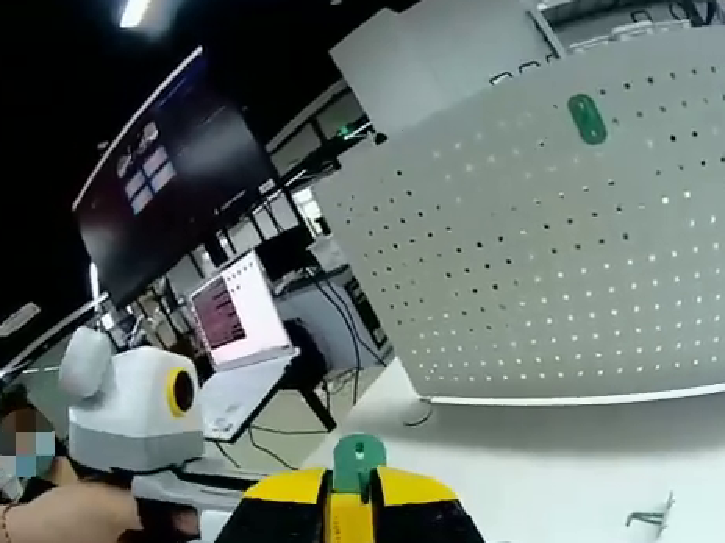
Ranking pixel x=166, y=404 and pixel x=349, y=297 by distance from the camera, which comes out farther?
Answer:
pixel x=349, y=297
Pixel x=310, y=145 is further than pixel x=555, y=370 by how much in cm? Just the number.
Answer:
370.5
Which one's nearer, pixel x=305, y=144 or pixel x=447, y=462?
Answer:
pixel x=447, y=462
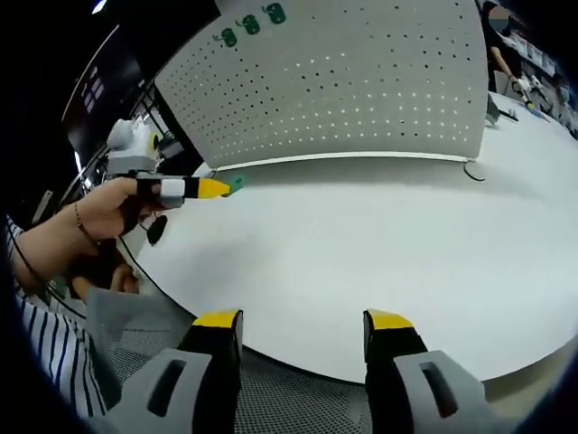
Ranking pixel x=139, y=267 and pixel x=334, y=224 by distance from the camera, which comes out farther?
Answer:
pixel x=139, y=267
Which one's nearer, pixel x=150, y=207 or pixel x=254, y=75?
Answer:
pixel x=150, y=207
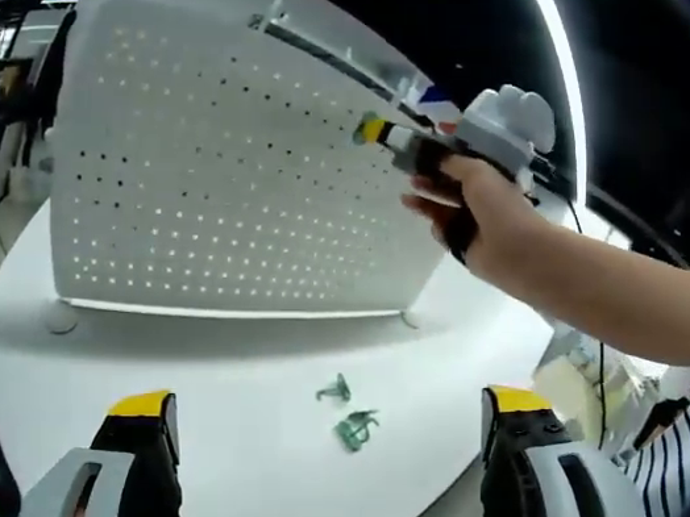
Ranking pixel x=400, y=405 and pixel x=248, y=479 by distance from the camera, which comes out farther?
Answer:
pixel x=400, y=405
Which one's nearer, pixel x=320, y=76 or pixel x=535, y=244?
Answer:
pixel x=535, y=244
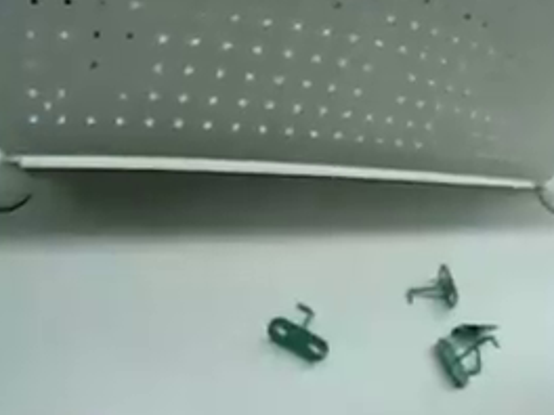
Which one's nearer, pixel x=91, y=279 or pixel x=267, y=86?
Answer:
pixel x=91, y=279
